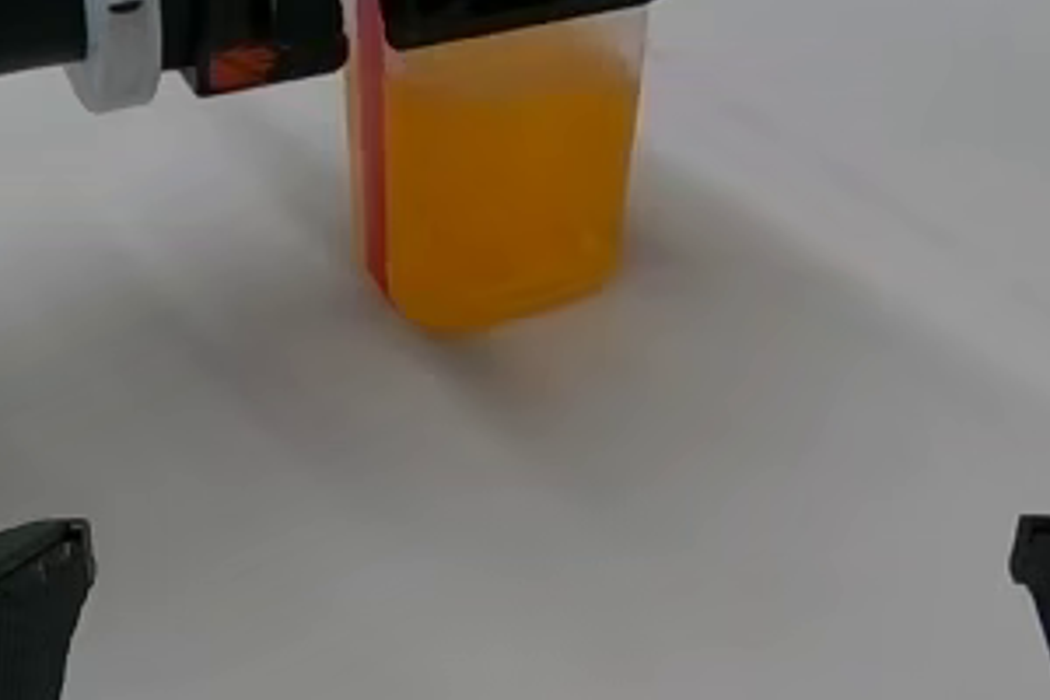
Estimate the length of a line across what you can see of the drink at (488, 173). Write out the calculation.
Actual size ≈ 5.9 cm
Endpoints: (351, 173), (628, 173)
Apparent size = 628 − 351 = 277 px
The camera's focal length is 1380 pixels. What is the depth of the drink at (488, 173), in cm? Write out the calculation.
Depth = focal length × actual size ÷ apparent size = 1380 × 5.9 ÷ 277 = 29.4 cm
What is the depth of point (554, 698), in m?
0.23
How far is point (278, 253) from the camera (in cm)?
32.3
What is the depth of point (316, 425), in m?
0.28
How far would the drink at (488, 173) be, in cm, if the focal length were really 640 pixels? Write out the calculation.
Depth = focal length × actual size ÷ apparent size = 640 × 5.9 ÷ 277 = 13.6 cm
